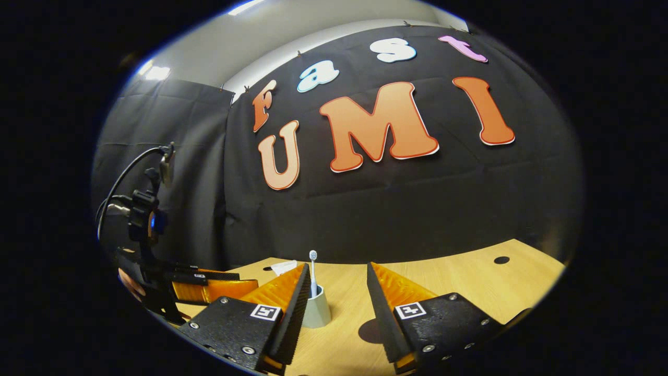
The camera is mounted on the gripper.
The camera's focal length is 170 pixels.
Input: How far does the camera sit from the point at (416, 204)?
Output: 458 millimeters
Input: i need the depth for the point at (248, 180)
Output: 883 millimeters
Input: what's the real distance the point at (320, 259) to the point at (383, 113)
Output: 664 millimeters
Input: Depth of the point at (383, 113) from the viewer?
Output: 471 millimeters
